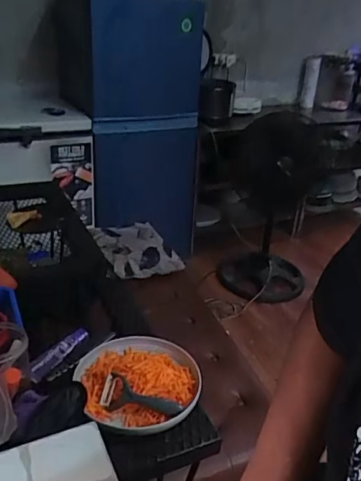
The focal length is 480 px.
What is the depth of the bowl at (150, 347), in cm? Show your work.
Edge pixels: (72, 380), (202, 380)
Real size ≈ 23.1 cm
Size in pixels = 202 − 72 = 130 px
Distance from the camera = focal length × real size / size in pixels = 480 × 23.1 / 130 = 85.3 cm
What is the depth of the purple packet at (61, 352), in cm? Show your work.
Edge pixels: (29, 376), (88, 333)
Real size ≈ 14.1 cm
Size in pixels = √((88 − 29)² + (376 − 333)²) = 73 px
Distance from the camera = focal length × real size / size in pixels = 480 × 14.1 / 73 = 92.7 cm
